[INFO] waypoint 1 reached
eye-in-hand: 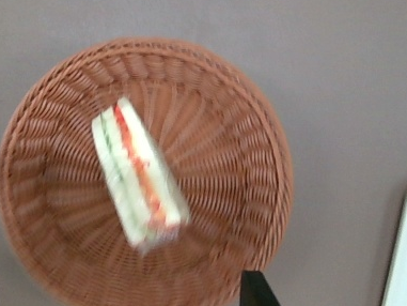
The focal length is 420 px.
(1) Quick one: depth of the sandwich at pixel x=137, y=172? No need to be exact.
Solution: 36 cm
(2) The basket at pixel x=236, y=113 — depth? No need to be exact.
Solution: 43 cm
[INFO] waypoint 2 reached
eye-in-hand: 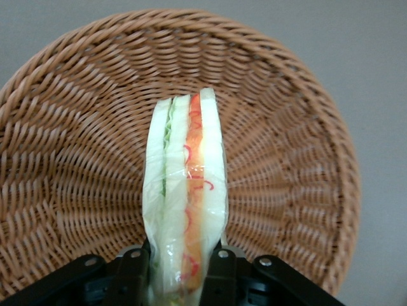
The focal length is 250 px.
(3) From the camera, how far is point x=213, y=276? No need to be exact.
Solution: 10 cm
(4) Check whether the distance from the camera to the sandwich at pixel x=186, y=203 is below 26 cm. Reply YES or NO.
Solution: YES
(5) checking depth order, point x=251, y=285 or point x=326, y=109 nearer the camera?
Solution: point x=251, y=285
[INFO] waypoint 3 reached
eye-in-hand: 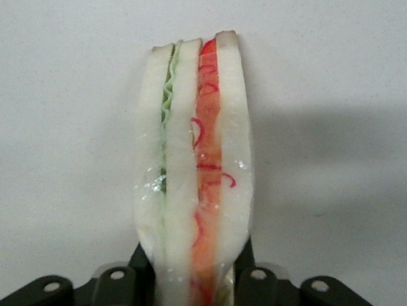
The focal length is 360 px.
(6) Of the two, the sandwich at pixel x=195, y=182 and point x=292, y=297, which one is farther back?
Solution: the sandwich at pixel x=195, y=182
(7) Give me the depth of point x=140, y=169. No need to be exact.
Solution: 14 cm
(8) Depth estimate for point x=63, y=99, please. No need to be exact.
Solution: 21 cm
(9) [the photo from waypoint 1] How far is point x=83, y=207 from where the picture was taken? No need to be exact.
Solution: 44 cm
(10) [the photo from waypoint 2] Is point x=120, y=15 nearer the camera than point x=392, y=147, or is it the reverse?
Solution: point x=120, y=15
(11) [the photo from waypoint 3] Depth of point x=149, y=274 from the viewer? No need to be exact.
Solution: 13 cm
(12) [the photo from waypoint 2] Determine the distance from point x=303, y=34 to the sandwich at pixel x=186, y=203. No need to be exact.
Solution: 21 cm
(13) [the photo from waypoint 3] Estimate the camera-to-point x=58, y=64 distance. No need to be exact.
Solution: 20 cm
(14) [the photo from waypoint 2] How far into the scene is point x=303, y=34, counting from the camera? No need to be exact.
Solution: 24 cm
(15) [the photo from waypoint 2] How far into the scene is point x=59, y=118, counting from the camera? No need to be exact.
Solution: 20 cm
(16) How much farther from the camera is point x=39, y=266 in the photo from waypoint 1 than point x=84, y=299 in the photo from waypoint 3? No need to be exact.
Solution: 29 cm
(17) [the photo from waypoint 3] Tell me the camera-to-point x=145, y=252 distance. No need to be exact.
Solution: 14 cm
